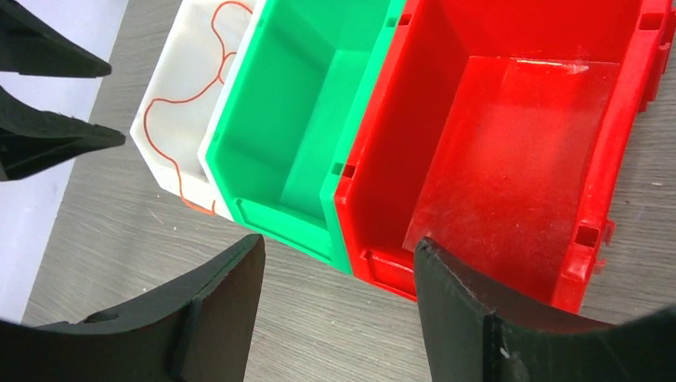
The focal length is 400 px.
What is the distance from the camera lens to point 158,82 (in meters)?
0.360

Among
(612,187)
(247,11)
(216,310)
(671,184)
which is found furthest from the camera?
(247,11)

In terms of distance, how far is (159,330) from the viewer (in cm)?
6.7

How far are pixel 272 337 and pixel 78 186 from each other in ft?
1.408

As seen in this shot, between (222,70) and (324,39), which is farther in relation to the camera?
(222,70)

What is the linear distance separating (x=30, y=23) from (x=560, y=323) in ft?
1.084

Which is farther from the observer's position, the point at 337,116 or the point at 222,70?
the point at 222,70

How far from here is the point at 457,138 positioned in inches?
10.54

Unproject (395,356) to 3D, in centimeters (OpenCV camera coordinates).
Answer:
(3.7, 10.7, 25.6)

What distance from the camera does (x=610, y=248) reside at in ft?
0.677

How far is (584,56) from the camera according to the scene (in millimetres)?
232

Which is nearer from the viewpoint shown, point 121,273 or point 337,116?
point 337,116

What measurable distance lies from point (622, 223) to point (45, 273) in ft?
2.214

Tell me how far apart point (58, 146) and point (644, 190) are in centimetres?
36.3

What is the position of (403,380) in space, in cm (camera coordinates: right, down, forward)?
(4.1, 11.9, 24.9)

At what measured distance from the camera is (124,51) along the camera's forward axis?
60.3 centimetres

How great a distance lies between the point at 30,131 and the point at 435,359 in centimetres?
25.3

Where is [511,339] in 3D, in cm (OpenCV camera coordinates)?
(2.8, 2.4, 6.3)

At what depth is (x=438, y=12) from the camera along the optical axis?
234 mm

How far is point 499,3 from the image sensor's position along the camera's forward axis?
0.716 ft

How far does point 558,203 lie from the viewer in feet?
0.734

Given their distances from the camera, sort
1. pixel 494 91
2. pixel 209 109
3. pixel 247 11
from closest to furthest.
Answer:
pixel 494 91 < pixel 247 11 < pixel 209 109

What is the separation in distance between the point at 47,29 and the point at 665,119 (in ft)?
1.246
